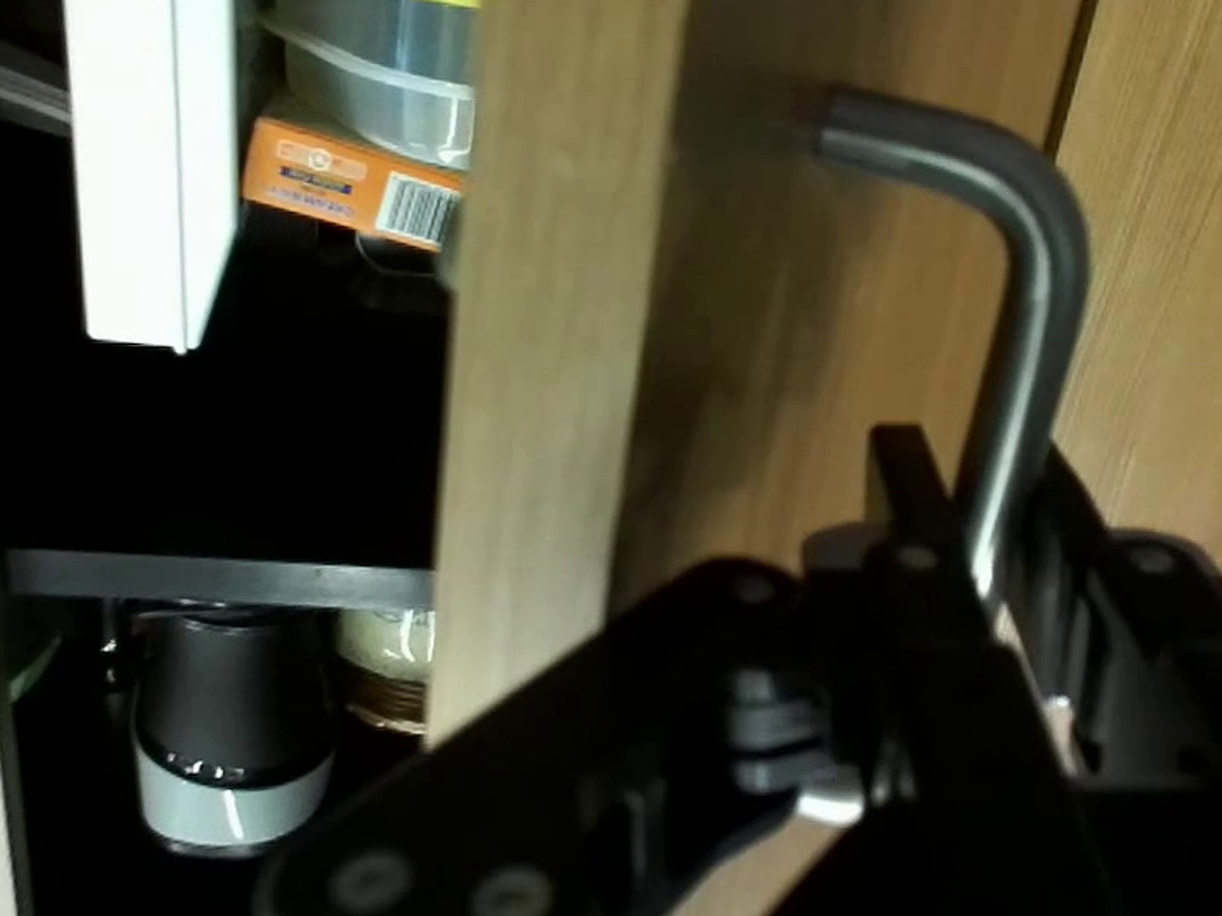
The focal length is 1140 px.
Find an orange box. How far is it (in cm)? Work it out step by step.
Pixel: (326, 178)
Endpoints: (340, 223), (363, 142)
Span in the image = sqrt((363 - 340)^2 + (223 - 142)^2) = 84 px
Physical span ≈ 3.9 cm
Distance from the camera = focal length * physical span / span in the image = 1140 * 3.9 / 84 = 52.9 cm
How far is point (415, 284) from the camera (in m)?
0.689
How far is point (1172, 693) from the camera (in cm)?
10.2
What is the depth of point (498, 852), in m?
0.084
